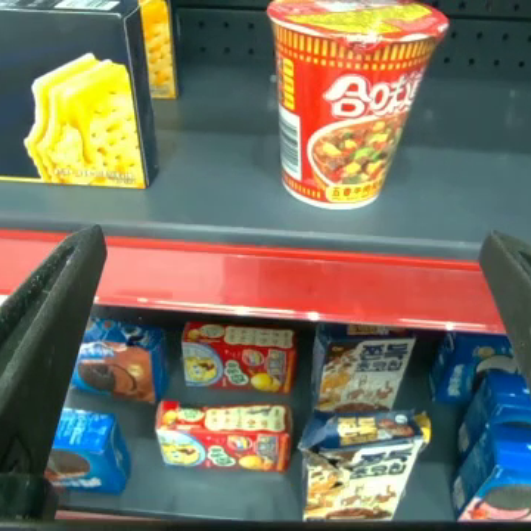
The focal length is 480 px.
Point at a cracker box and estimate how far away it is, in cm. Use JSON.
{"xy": [223, 437], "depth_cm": 53.9}
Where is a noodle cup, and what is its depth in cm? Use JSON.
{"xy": [354, 46], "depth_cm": 21.9}
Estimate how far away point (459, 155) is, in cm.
34.2
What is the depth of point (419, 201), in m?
0.296
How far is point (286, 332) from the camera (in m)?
0.616
